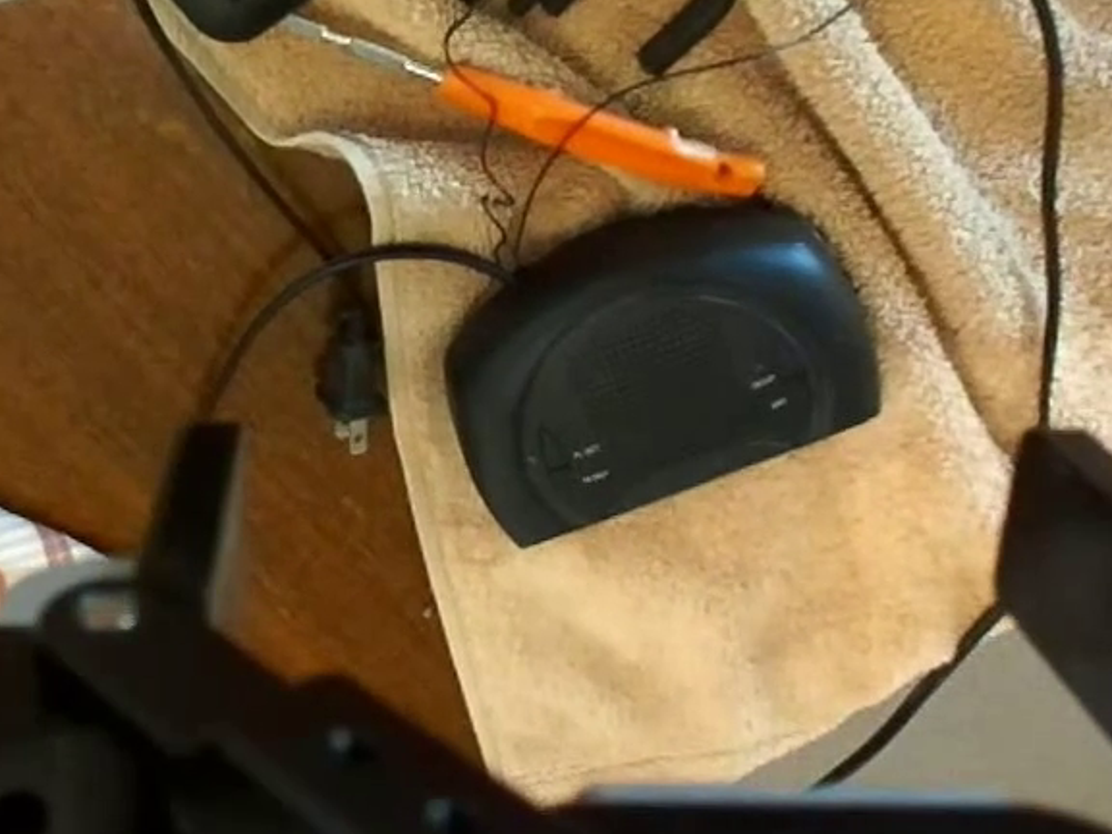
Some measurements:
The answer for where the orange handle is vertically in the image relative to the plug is up.
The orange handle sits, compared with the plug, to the right in the photo.
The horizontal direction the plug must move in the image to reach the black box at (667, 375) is right.
